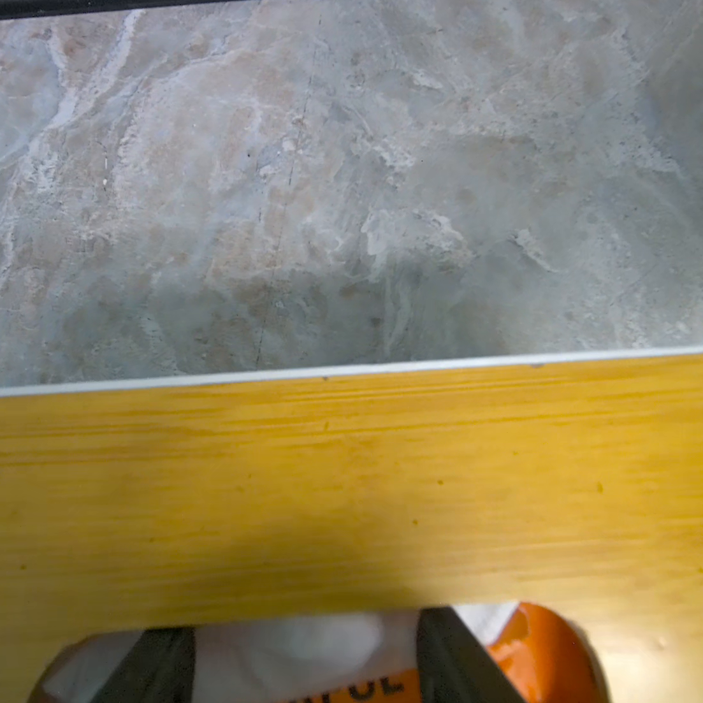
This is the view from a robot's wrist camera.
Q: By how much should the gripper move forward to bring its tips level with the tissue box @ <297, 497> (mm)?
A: That'd be 6 mm.
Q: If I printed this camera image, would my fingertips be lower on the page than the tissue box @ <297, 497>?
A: Yes.
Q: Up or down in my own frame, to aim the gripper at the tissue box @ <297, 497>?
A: Go up.
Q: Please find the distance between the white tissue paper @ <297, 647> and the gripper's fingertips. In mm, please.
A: That's about 7 mm.
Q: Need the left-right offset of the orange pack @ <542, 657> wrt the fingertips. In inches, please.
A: That's 2.0 in right.
